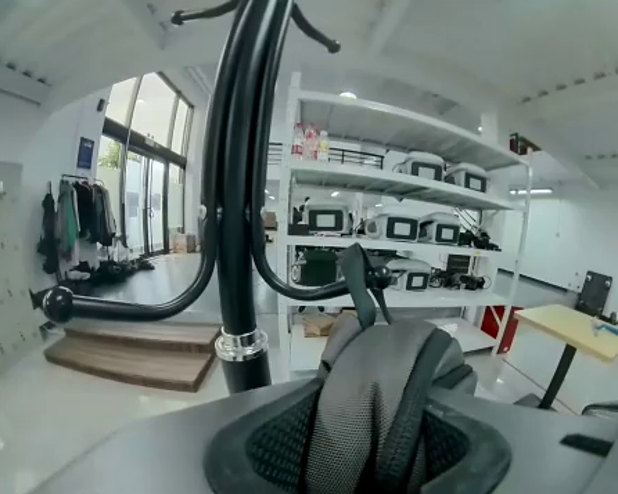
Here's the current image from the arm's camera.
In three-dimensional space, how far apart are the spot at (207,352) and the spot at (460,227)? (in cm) 225 cm.
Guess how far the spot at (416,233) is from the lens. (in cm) 130 cm.
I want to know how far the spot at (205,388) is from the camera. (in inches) 48 in.
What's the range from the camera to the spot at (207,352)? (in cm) 149 cm.
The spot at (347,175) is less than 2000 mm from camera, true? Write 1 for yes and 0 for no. 1
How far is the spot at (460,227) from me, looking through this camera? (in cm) 139 cm.
